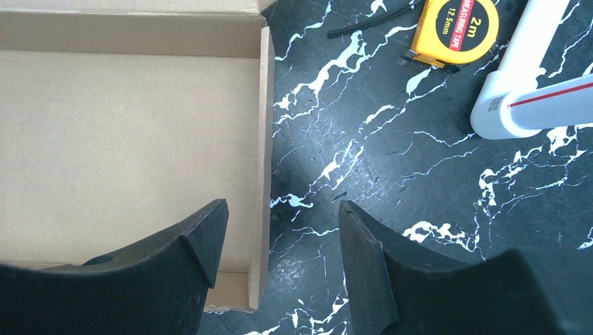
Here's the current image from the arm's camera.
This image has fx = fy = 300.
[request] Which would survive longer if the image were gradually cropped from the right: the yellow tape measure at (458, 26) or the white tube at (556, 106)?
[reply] The yellow tape measure
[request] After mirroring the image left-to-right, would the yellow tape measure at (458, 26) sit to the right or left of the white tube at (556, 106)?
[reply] Right
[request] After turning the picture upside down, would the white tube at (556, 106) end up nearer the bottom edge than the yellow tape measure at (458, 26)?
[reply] No
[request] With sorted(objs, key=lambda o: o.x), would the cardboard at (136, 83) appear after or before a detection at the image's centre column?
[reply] Before
